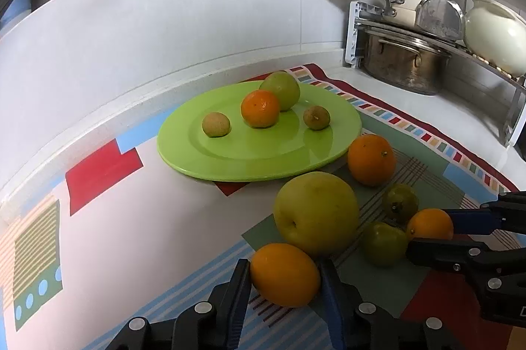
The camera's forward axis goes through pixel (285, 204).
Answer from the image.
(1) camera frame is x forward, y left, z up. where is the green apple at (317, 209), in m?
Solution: (0.113, -0.016, -0.001)
